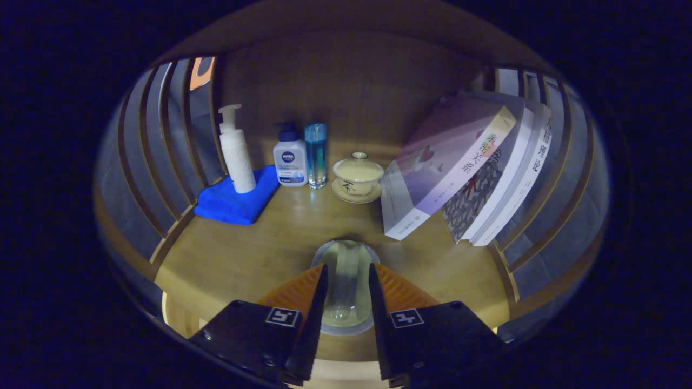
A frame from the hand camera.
Which is further off, the spot at column 353, row 231 or the spot at column 483, row 151?
The spot at column 353, row 231.
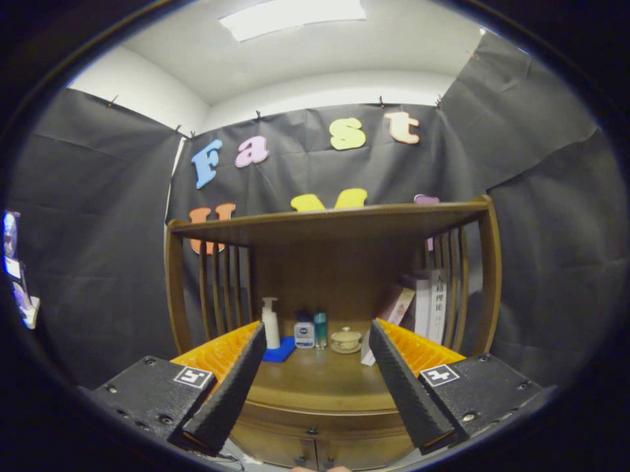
Which is further off, the spot at column 462, row 190 or the spot at column 420, row 229?
The spot at column 462, row 190.
